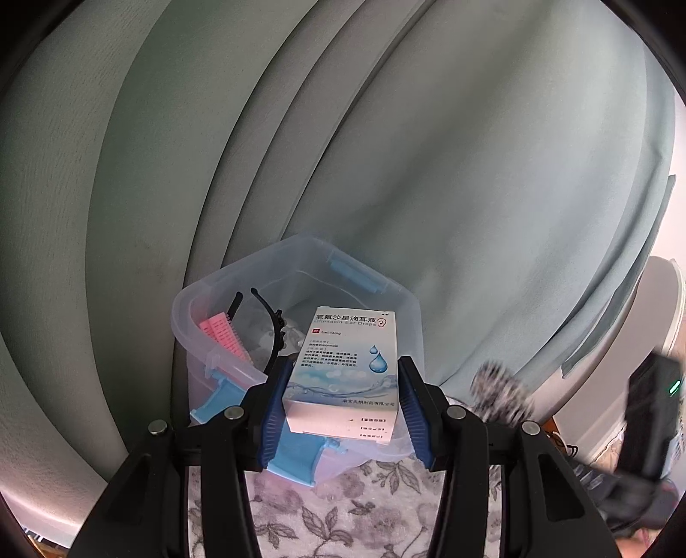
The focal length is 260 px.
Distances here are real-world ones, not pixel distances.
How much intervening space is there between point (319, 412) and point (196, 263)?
23.6 cm

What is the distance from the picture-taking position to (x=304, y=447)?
0.144 m

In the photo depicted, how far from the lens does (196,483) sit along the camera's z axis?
174 millimetres

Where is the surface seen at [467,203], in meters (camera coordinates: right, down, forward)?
(0.178, -0.129, 0.325)

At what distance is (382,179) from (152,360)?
393 millimetres

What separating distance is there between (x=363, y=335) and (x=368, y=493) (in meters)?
0.246

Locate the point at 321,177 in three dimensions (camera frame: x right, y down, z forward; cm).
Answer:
(-2.7, -16.2, 33.8)

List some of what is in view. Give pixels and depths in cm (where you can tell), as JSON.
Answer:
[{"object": "pink comb", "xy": [223, 335], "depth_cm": 18.4}, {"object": "clear plastic bin", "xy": [403, 304]}, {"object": "black hair band", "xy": [274, 316]}, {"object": "floral cloth", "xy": [343, 515], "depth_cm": 21.2}, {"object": "scrunchie", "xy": [499, 392]}]

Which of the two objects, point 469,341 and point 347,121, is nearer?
point 347,121

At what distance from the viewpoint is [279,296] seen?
0.420 meters

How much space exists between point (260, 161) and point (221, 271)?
0.123m

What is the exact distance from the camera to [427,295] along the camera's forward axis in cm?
40.3

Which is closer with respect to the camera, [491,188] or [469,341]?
[491,188]

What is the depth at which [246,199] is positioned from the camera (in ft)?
0.906

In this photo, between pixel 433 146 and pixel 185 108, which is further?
pixel 433 146

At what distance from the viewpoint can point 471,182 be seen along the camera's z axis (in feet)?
1.020

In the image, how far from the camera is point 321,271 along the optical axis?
419mm

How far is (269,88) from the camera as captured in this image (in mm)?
179
